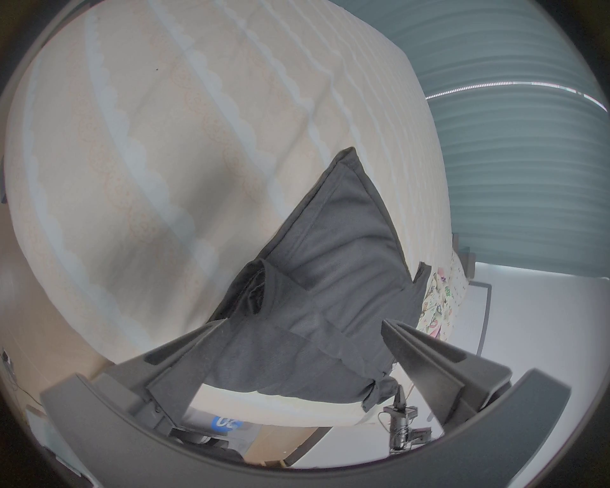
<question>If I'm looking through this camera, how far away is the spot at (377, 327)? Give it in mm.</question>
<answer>273 millimeters</answer>
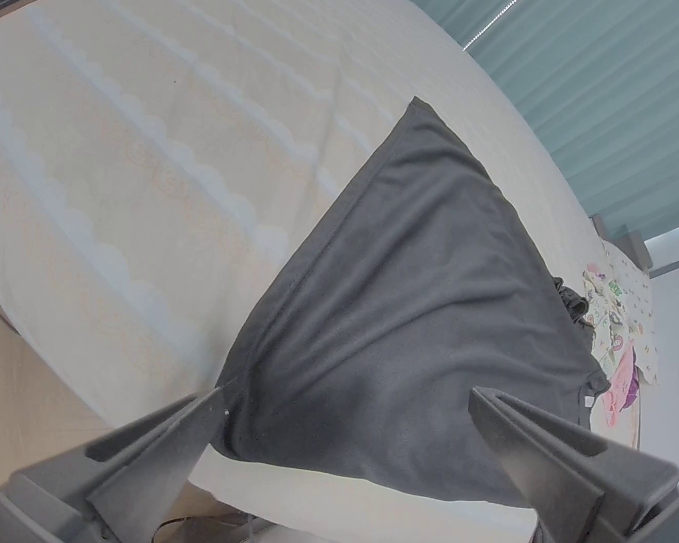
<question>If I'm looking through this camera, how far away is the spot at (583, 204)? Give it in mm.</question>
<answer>1363 millimeters</answer>
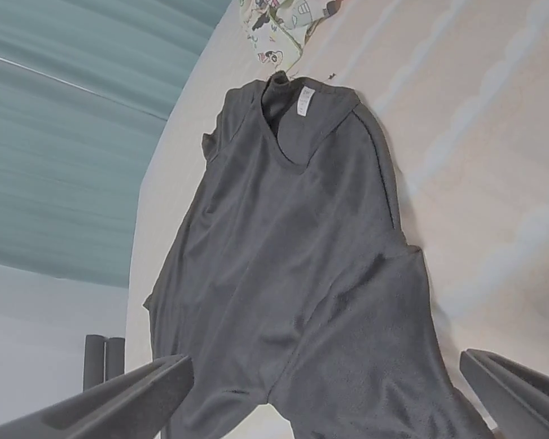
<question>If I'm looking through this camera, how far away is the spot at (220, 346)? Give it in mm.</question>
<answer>317 millimeters</answer>
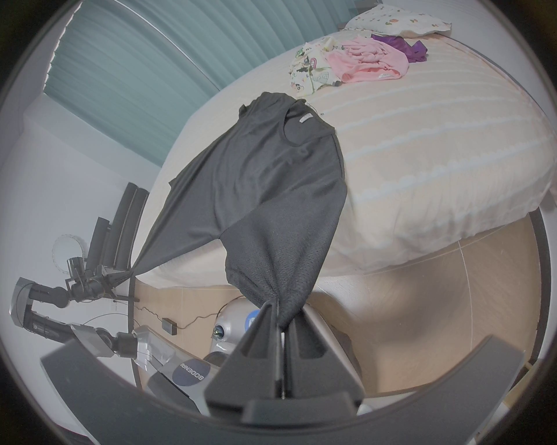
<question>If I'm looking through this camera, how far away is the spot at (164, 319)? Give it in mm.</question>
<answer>918 millimeters</answer>
